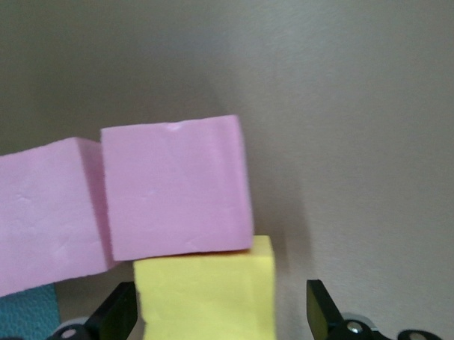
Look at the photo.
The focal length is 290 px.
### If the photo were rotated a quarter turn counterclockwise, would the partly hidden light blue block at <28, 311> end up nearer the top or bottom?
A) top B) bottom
B

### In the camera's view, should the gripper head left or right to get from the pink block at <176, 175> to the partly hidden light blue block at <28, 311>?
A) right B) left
B

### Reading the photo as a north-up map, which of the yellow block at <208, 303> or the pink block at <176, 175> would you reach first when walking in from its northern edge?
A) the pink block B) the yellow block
A

